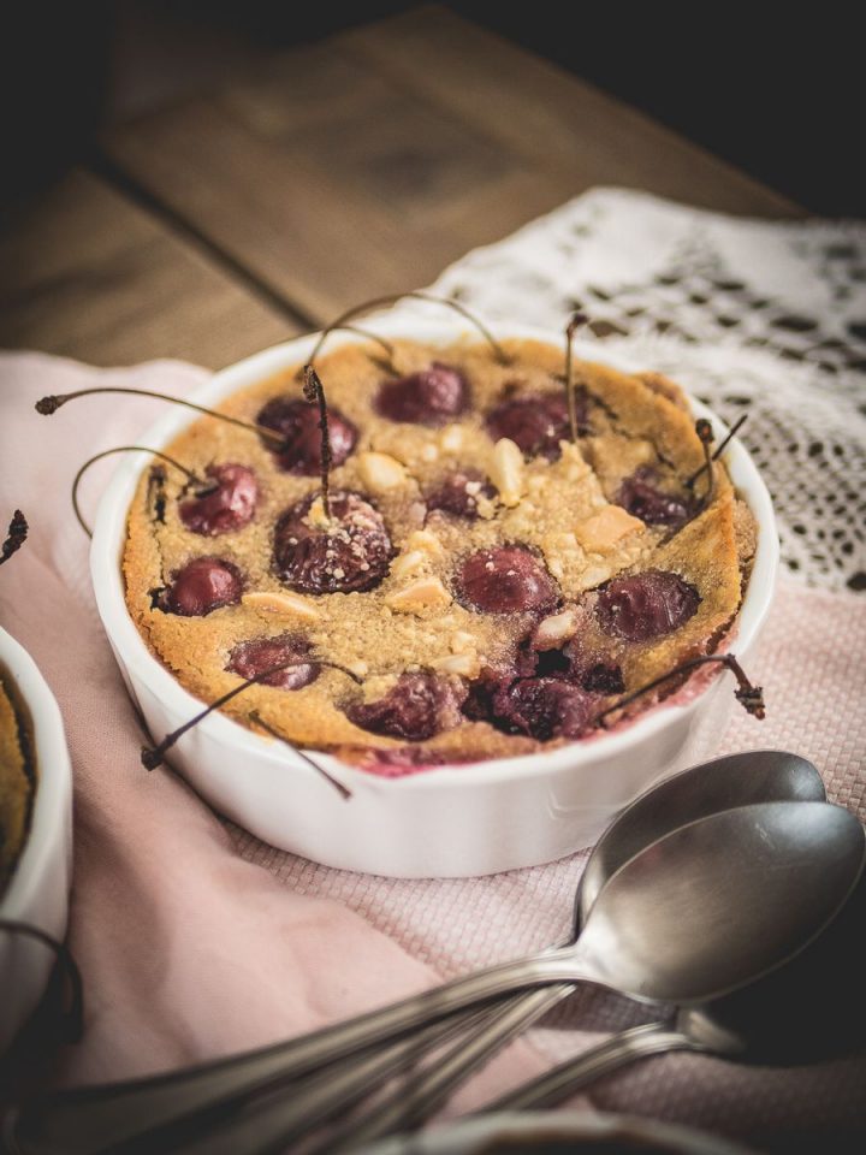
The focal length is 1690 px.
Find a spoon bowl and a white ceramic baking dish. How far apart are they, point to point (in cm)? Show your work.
Spoon bowl: pixel (695, 805), depth ≈ 31.8 cm
White ceramic baking dish: pixel (442, 795), depth ≈ 30.2 cm
Offset across the image ≈ 4.8 cm
Depth offset = 31.8 − 30.2 = 1.6 cm
Distance = √(offset across the image² + depth offset²) = √(4.8² + 1.6²) = 5.1 cm
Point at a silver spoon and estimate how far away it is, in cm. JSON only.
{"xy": [598, 869], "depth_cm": 31.4}
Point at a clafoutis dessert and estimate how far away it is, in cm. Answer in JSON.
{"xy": [440, 551], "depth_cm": 34.4}
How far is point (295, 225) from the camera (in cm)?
48.0
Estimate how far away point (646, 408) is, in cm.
36.8
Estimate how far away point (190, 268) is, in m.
0.46
